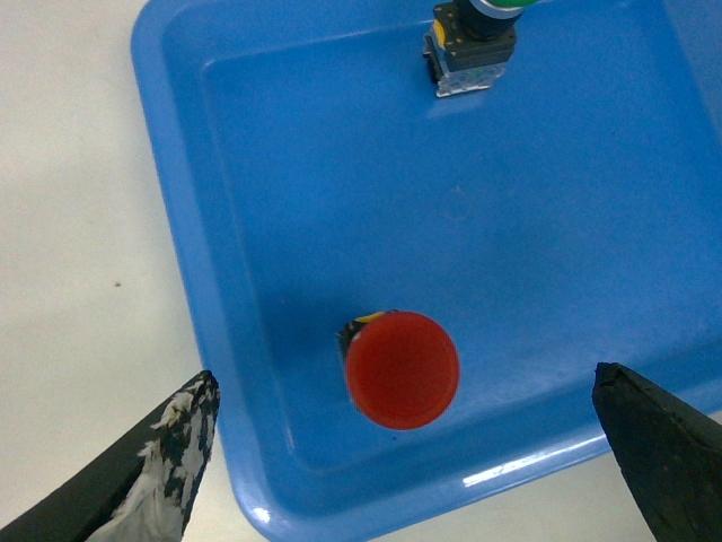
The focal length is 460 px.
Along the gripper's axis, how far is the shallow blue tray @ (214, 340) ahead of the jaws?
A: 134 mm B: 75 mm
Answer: B
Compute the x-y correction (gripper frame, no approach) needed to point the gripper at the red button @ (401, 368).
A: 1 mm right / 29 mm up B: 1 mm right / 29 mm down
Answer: B
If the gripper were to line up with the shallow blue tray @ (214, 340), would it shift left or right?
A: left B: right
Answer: A
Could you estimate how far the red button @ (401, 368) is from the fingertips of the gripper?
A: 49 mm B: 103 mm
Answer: A
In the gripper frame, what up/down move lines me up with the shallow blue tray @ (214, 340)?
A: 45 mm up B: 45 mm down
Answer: B
